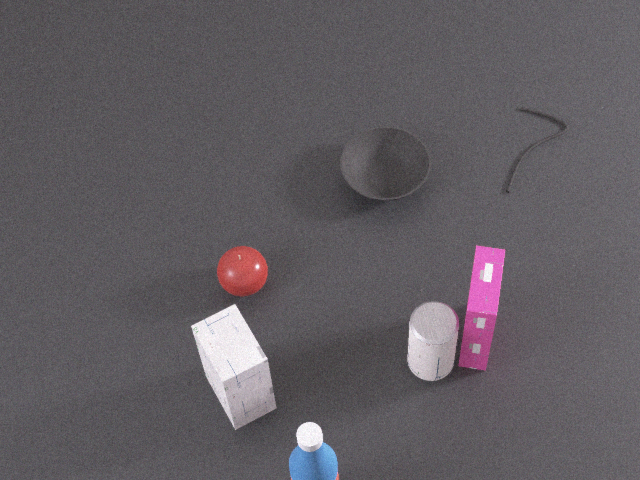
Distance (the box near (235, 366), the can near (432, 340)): 0.26 meters.
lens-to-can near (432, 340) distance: 1.47 meters.
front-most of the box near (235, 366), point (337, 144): The box near (235, 366).
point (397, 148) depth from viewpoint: 1.77 meters.
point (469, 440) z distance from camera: 1.52 meters.
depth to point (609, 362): 1.57 meters.
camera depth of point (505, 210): 1.72 meters.
